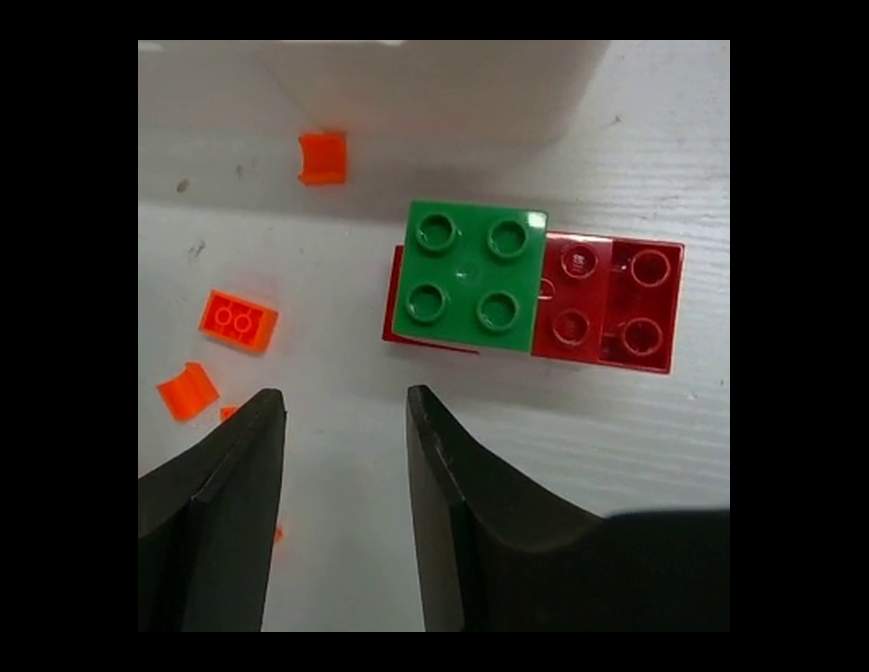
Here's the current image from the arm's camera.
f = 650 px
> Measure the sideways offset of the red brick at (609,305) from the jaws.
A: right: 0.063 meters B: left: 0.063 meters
A: right: 0.063 meters
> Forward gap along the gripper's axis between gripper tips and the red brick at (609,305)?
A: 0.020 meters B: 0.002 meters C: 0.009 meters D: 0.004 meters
A: 0.020 meters
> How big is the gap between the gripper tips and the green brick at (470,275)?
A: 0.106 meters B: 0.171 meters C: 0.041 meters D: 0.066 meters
C: 0.041 meters
